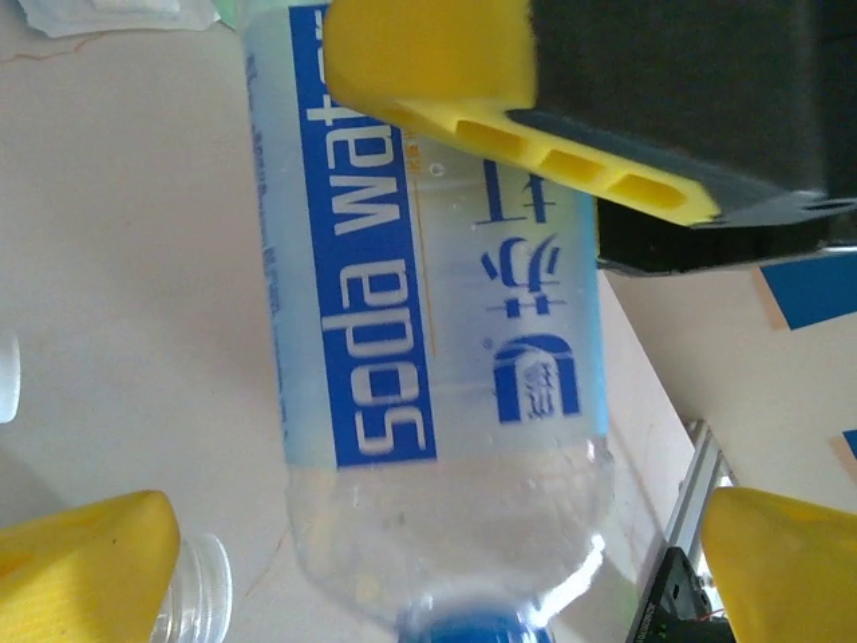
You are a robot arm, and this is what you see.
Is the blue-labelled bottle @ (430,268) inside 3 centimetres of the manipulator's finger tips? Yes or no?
no
